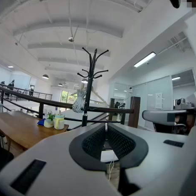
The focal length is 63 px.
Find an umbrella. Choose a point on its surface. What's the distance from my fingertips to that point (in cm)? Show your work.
Where the fingertips would meet: pixel (110, 122), depth ~ 11.0 cm
Umbrella: pixel (80, 102), depth ~ 54.8 cm
Forward = object depth - fingertip depth = 54.8 - 11.0 = 43.8 cm
Right of the fingertips ~ -24.6 cm
Down from the fingertips ~ 3.4 cm
Straight-line distance = sqrt(forward**2 + right**2 + down**2) = sqrt(43.8**2 + (-24.6)**2 + 3.4**2) = 50.4 cm
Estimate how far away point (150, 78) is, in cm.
280.7
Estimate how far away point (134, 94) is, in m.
4.008
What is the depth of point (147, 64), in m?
2.717
